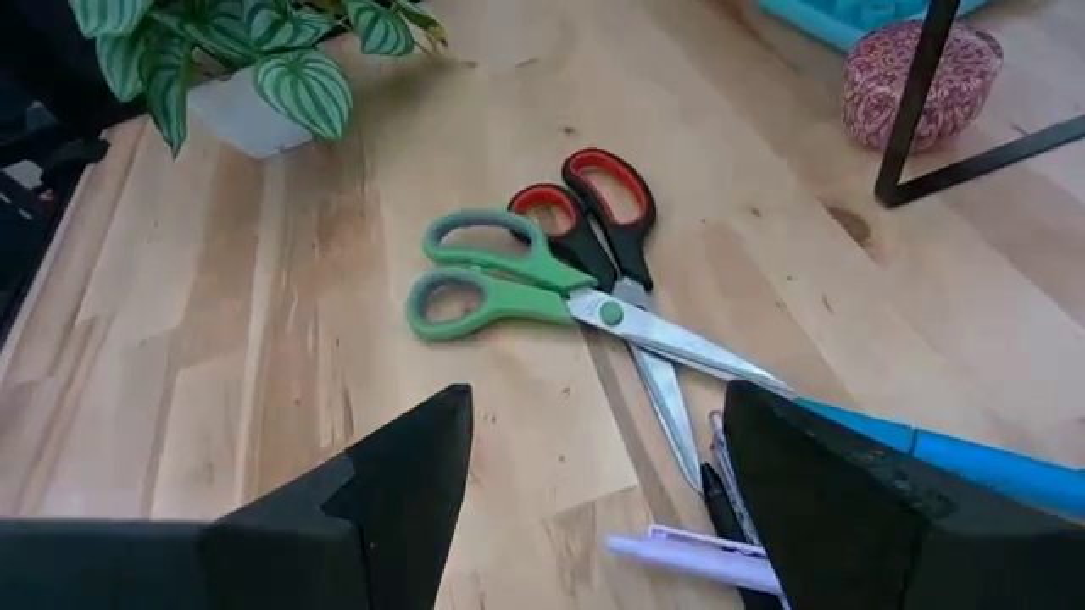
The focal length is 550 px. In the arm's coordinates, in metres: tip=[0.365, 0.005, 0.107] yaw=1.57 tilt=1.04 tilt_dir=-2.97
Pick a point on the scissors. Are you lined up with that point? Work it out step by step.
Scissors: at (623, 277)
Spot straight below the gripper: (658, 546)
Error right in the picture ≈ -0.002 m
Error up in the picture ≈ 0.123 m
Picture right, in the arm's axes = (cos(yaw), sin(yaw)) = (cos(1.57), sin(1.57)) = (0.001, 1.000)
Picture up, in the arm's axes = (-sin(yaw), cos(yaw)) = (-1.000, 0.001)
Move = error right × picture right + error up × picture up = -0.002 × (0.001, 1.000) + 0.123 × (-1.000, 0.001) = (-0.123, -0.002) m
Target = tip + move = (0.365, 0.005) + (-0.123, -0.002) = (0.242, 0.003) m
Length of the move = √((-0.123)² + (-0.002)²) = 0.123 m
Lined up (within 0.02 m)? 0.123 ≥ 0.02, so no
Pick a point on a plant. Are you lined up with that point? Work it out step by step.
Plant: at (163, 39)
Spot straight below the gripper: (658, 546)
Error right in the picture ≈ -0.242 m
Error up in the picture ≈ 0.267 m
Picture right, in the arm's axes = (cos(yaw), sin(yaw)) = (cos(1.57), sin(1.57)) = (0.001, 1.000)
Picture up, in the arm's axes = (-sin(yaw), cos(yaw)) = (-1.000, 0.001)
Move = error right × picture right + error up × picture up = -0.242 × (0.001, 1.000) + 0.267 × (-1.000, 0.001) = (-0.267, -0.242) m
Target = tip + move = (0.365, 0.005) + (-0.267, -0.242) = (0.098, -0.237) m
Length of the move = √((-0.267)² + (-0.242)²) = 0.360 m
Lined up (within 0.02 m)? 0.360 ≥ 0.02, so no
